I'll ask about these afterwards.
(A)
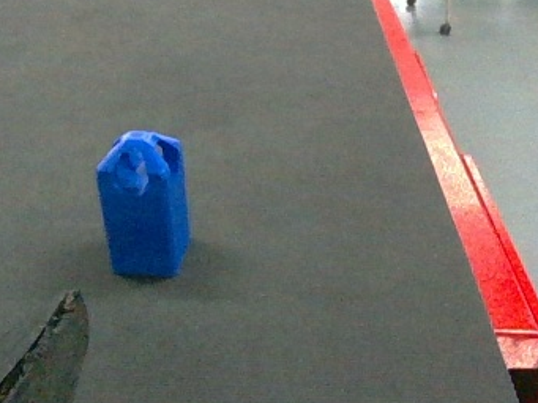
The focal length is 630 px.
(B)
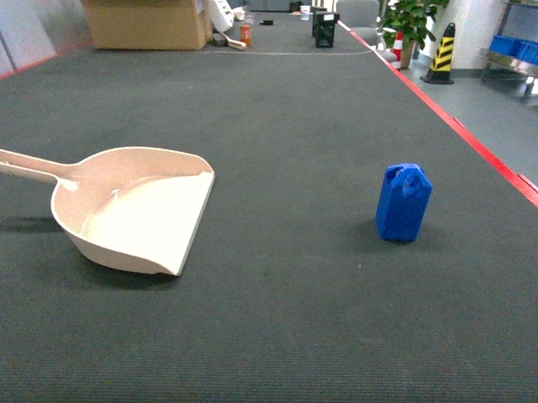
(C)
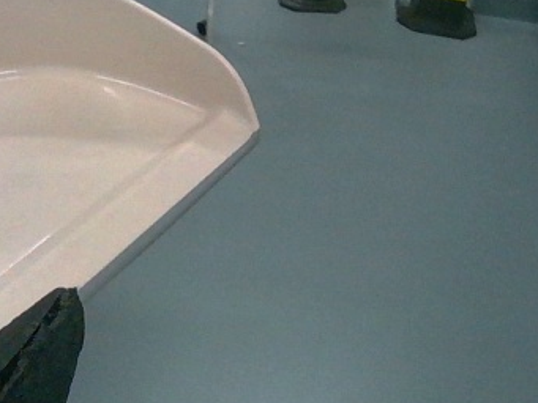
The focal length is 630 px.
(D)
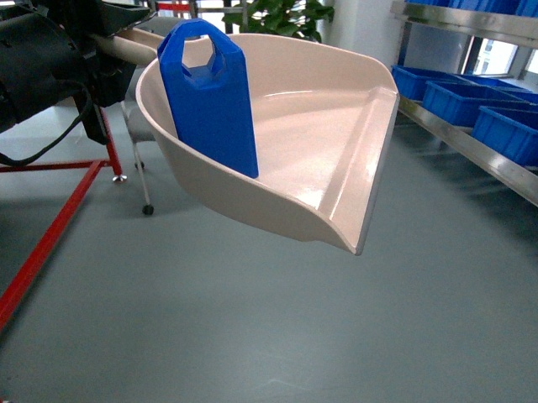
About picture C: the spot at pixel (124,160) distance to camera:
27.2 centimeters
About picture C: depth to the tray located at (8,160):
27.1 centimeters
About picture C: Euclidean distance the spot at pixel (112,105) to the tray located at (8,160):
5.2 centimeters
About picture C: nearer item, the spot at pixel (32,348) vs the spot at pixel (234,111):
the spot at pixel (32,348)
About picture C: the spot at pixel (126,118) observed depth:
28.6 centimeters
